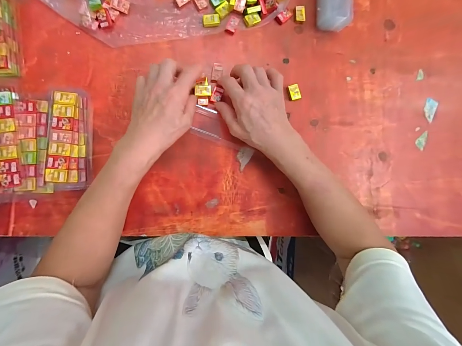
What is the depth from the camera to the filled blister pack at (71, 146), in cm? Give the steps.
Edges: (74, 91), (65, 189)
Real span parallel to the image plane: about 13.6 cm
Span in the image = sqrt((74 - 65)^2 + (189 - 91)^2) = 98 px
Focal length: about 230 px
Depth = focal length * real span / span in the image = 230 * 13.6 / 98 = 31.9 cm
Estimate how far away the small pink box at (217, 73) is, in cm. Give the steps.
Edges: (218, 63), (215, 82)
Real span parallel to the image plane: about 3.1 cm
Span in the image = sqrt((218 - 215)^2 + (82 - 63)^2) = 19 px
Depth = focal length * real span / span in the image = 230 * 3.1 / 19 = 37.5 cm
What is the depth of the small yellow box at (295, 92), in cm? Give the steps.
Edges: (292, 84), (296, 100)
Real span parallel to the image plane: about 2.8 cm
Span in the image = sqrt((296 - 292)^2 + (100 - 84)^2) = 16 px
Depth = focal length * real span / span in the image = 230 * 2.8 / 16 = 40.2 cm
